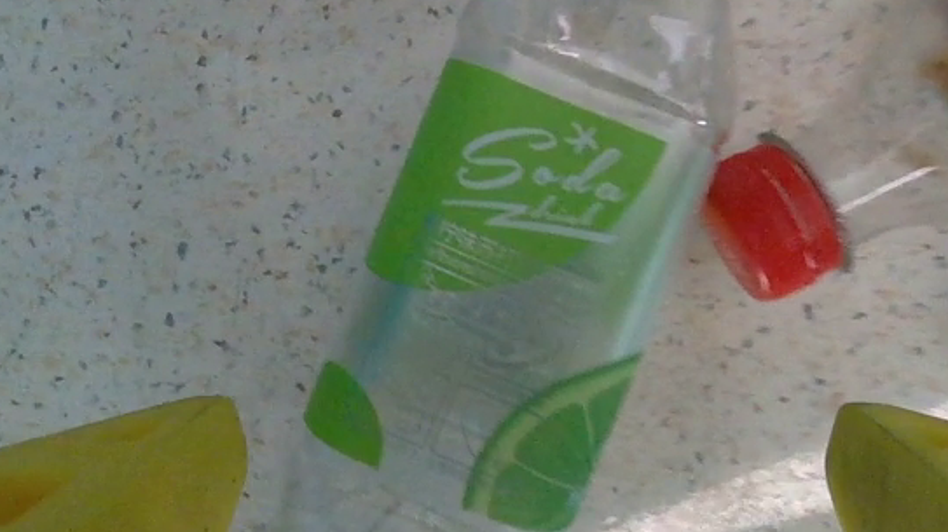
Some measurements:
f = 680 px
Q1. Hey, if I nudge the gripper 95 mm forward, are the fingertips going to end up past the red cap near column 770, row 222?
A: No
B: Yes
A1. B: Yes

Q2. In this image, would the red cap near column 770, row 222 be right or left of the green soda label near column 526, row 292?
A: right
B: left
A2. A: right

